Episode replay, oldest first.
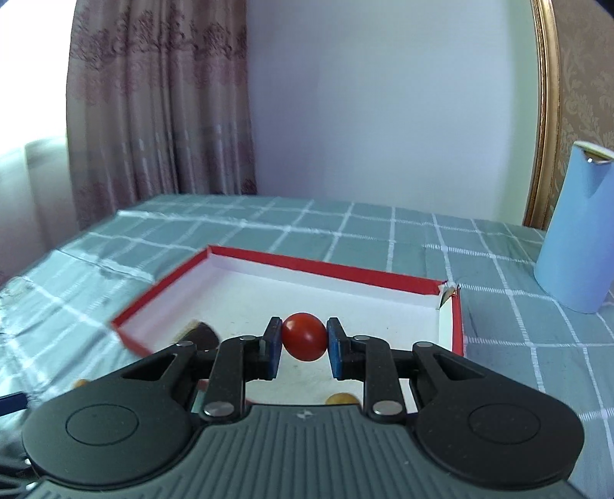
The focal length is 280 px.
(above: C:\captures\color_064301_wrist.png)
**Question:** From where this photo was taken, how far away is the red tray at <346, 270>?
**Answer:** About 32.8 cm

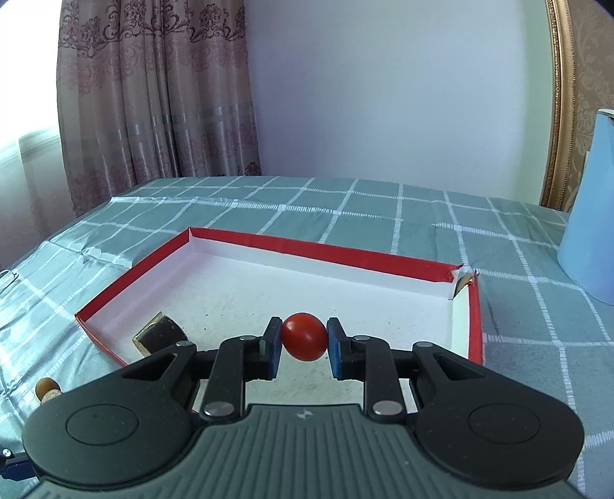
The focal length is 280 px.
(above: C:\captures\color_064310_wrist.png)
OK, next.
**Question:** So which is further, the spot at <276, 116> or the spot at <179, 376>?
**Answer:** The spot at <276, 116>

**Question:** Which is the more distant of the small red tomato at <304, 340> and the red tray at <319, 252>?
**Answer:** The red tray

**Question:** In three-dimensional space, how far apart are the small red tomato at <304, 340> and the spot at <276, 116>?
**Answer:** About 124.9 cm

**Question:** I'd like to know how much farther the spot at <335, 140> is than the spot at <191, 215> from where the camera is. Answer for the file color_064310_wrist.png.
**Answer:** About 62.2 cm

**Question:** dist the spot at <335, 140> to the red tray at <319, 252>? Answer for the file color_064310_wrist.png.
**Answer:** About 92.5 cm

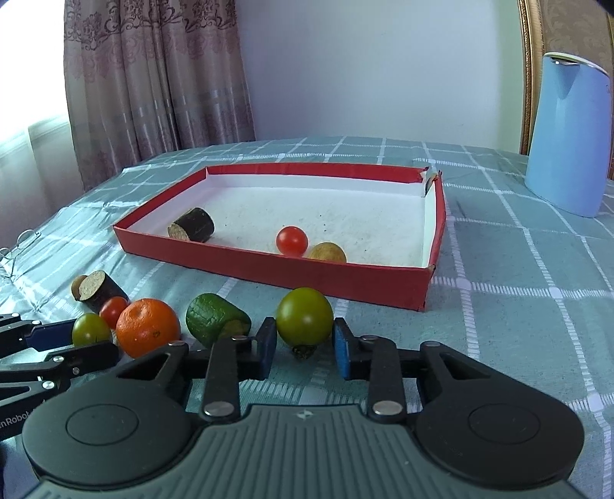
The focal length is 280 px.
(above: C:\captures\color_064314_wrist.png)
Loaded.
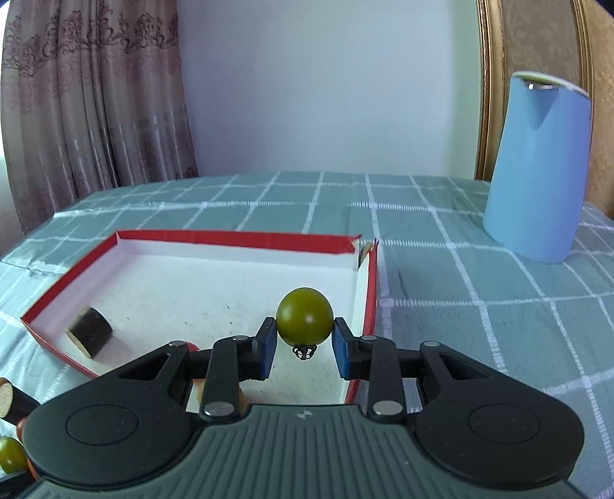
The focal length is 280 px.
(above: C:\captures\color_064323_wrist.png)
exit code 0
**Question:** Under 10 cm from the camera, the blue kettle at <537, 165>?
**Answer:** No

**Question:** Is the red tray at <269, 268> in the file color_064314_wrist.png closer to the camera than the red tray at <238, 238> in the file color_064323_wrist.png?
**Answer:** Yes

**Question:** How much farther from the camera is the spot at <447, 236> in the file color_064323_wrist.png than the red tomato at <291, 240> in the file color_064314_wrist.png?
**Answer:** 10.1 cm

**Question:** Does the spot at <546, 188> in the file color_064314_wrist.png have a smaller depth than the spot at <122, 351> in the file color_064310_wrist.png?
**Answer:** No

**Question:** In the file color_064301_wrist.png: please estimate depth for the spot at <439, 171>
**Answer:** About 93.4 cm

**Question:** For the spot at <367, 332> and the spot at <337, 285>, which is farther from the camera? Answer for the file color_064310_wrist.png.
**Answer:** The spot at <337, 285>

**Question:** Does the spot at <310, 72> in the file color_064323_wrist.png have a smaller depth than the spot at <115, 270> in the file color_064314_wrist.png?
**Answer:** No

